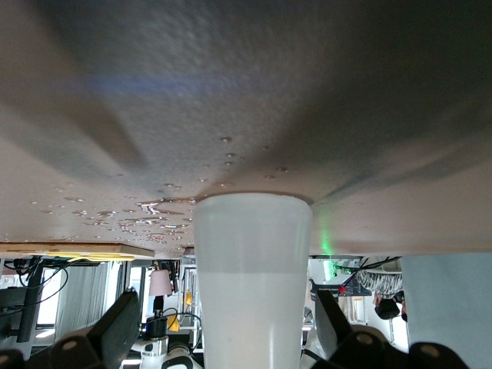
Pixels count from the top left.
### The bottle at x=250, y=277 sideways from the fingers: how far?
right by 1.2 cm

